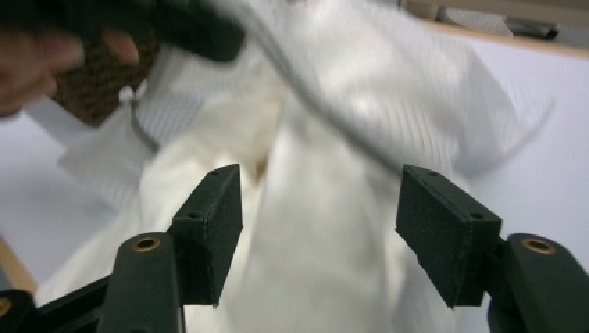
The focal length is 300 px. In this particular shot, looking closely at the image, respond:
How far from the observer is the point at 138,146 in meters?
0.27

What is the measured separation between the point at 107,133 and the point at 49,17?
7.89 inches

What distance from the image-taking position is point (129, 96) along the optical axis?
0.30 meters

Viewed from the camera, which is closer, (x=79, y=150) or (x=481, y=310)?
(x=481, y=310)

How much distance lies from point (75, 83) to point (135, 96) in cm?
5.0

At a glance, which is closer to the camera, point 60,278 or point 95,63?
point 60,278

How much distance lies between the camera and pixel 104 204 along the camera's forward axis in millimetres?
225

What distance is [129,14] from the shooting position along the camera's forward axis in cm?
11.3

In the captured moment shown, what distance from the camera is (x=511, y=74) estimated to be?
0.32m

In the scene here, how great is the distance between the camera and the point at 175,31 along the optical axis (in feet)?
0.40

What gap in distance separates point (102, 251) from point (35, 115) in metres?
0.22

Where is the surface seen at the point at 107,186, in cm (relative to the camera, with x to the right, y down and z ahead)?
(-14.7, 1.6, 23.6)

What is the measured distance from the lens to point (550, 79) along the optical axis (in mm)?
311

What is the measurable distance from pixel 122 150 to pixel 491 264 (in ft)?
0.92

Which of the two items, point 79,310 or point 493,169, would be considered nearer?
point 79,310

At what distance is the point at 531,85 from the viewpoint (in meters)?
0.31

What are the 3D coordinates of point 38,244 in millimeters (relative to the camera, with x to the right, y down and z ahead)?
(-172, 53, 202)
